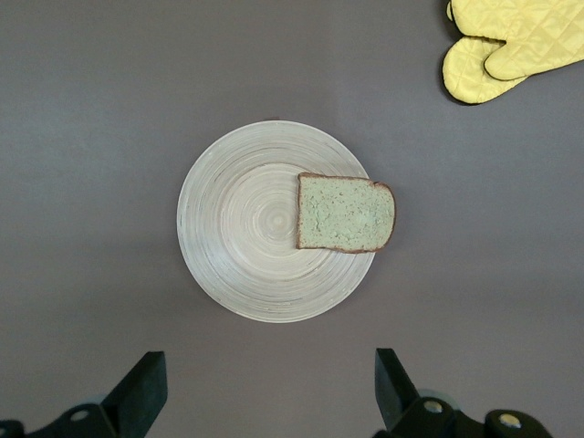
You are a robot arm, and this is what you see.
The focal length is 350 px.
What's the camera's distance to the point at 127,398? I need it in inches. About 4.6 in from the camera.
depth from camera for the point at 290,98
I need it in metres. That's 0.541 m.
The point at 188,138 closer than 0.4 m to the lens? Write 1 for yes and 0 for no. 0
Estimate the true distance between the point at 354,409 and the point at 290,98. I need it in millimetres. That's roughly 522 mm.
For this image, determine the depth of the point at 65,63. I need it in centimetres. It's roughly 52.7 cm from the lens.
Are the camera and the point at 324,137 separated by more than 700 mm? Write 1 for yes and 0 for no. 0
